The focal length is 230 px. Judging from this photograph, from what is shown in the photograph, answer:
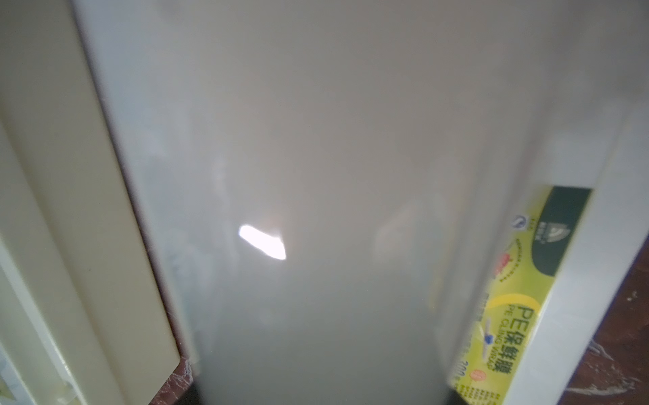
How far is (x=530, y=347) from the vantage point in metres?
0.115

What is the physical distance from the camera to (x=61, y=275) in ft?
0.493

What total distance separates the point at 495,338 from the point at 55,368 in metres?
0.276

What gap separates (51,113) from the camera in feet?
0.478

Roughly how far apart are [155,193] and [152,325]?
0.399 feet

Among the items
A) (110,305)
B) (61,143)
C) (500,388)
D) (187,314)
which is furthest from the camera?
(187,314)

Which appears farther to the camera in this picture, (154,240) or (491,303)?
(154,240)

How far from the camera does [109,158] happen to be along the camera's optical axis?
0.588 feet

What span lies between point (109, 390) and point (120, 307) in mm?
57

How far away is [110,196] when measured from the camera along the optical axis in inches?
7.09

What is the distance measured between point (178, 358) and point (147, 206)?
165mm

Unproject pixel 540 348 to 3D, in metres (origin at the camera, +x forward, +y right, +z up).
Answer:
(0.114, 0.111, -0.070)

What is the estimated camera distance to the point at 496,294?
11.2cm

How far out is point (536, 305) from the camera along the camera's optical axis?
108 millimetres

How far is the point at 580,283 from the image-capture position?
0.100 m

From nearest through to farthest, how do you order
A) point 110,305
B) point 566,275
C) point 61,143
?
point 566,275
point 61,143
point 110,305

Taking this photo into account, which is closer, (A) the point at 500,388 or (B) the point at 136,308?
(A) the point at 500,388

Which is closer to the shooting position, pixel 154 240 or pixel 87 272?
pixel 87 272

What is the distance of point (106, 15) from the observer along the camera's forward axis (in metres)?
0.149

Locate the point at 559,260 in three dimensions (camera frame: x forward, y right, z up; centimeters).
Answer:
(9.9, 10.5, -2.5)

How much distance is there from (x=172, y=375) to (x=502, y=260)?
0.348 m

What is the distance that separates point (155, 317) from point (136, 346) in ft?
0.078

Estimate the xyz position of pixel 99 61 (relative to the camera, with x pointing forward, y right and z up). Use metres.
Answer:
(0.161, -0.156, 0.091)
